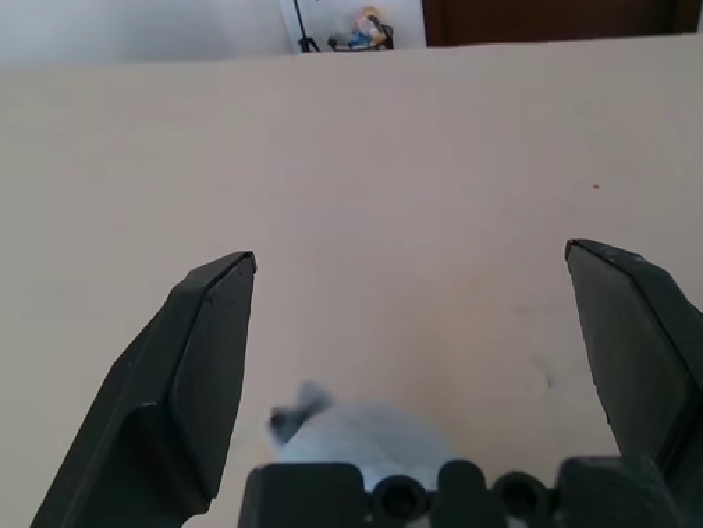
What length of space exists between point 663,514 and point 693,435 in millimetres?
24

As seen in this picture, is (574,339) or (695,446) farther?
(574,339)

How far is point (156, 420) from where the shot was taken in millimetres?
82

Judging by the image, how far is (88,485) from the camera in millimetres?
71

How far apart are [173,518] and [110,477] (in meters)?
0.020

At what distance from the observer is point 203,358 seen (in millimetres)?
96

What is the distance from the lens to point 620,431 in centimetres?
9.6

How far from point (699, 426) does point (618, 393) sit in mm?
20

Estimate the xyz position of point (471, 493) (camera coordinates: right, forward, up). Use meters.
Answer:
(0.014, 0.065, -0.027)

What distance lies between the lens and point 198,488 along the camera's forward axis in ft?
0.305

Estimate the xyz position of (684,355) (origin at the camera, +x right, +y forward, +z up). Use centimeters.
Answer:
(5.0, 8.1, -1.4)

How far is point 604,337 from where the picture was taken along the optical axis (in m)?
0.104

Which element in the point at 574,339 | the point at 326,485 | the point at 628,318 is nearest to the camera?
the point at 326,485

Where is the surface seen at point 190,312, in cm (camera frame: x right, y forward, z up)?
(-2.8, 9.7, -0.8)

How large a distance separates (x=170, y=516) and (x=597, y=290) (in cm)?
8.7

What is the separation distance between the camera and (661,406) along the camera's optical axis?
8.3cm

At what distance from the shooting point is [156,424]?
0.082 metres

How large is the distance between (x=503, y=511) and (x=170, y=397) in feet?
0.161

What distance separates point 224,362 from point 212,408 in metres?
0.011

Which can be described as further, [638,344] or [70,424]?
[70,424]

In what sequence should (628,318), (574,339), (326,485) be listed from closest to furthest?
(326,485) < (628,318) < (574,339)

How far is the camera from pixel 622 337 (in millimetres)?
97
